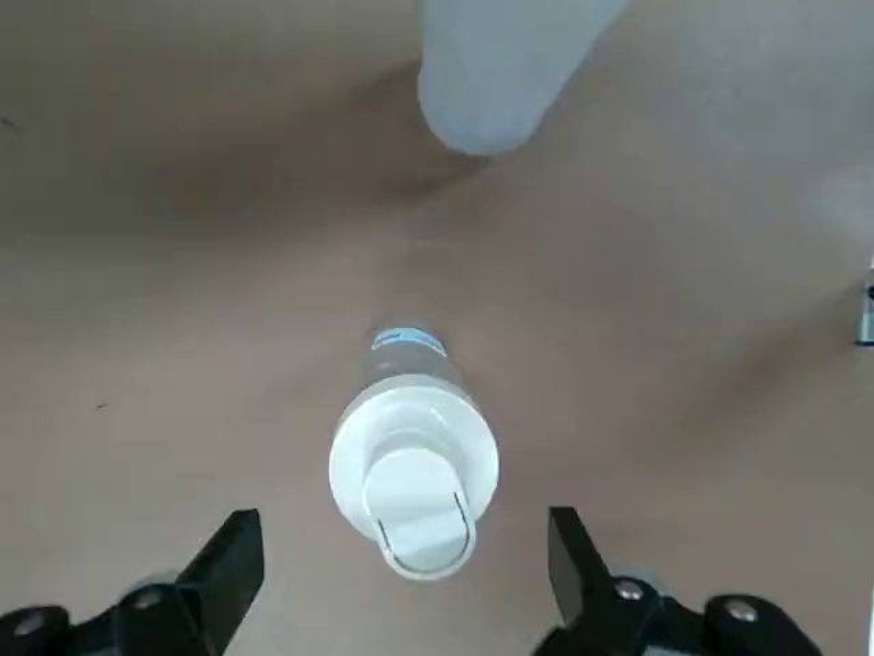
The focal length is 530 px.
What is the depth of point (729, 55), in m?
0.386
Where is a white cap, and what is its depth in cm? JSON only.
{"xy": [414, 451], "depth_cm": 14.6}
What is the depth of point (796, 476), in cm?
43.6
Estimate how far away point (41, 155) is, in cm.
35.7
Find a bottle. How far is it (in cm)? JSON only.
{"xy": [499, 58], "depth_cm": 22.8}
